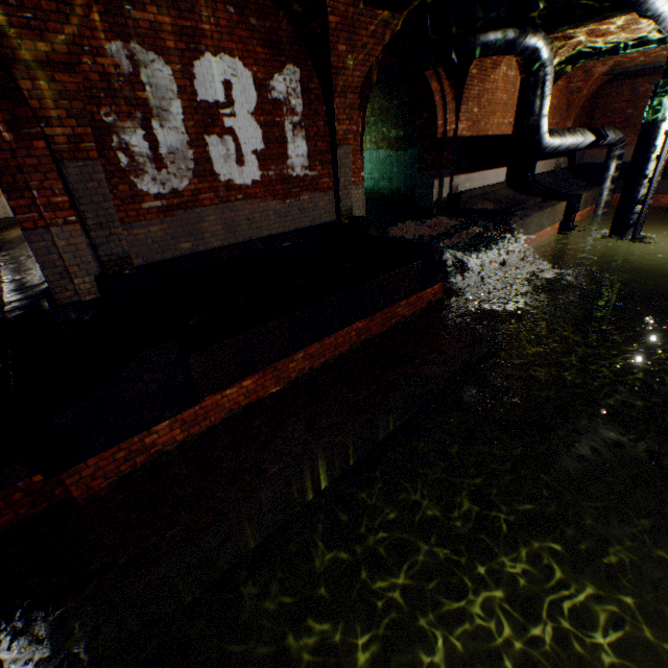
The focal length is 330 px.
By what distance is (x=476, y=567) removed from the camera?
6539mm

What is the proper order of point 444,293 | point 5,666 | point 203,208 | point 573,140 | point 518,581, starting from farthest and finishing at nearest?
point 573,140
point 444,293
point 518,581
point 203,208
point 5,666

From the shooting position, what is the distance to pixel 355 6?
5.65 metres

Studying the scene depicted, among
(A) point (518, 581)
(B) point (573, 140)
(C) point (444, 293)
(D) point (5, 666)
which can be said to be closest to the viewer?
(D) point (5, 666)

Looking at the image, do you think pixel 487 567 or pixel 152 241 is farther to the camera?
pixel 487 567

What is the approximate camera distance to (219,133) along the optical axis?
18.9 feet

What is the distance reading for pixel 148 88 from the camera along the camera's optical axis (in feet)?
16.2

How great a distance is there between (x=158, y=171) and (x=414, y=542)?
8.33 m

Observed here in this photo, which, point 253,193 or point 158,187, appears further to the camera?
point 253,193

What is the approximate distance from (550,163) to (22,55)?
19567mm

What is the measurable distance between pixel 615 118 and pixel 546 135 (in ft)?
49.2

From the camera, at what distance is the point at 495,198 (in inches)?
485

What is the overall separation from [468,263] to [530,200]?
18.9 feet

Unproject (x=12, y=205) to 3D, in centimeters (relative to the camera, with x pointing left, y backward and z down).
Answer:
(422, -438, -169)

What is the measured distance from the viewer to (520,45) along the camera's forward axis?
6.86 m

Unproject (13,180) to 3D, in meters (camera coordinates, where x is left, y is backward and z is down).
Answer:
(4.15, -4.32, -1.99)

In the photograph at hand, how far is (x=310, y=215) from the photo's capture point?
299 inches

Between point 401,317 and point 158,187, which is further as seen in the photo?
point 401,317

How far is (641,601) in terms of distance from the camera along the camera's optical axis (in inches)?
230

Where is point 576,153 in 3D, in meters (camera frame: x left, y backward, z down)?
(-13.41, -18.45, -9.95)

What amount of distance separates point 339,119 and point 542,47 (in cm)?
470

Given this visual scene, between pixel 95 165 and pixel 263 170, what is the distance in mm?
2827

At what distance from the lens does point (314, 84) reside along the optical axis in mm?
6691
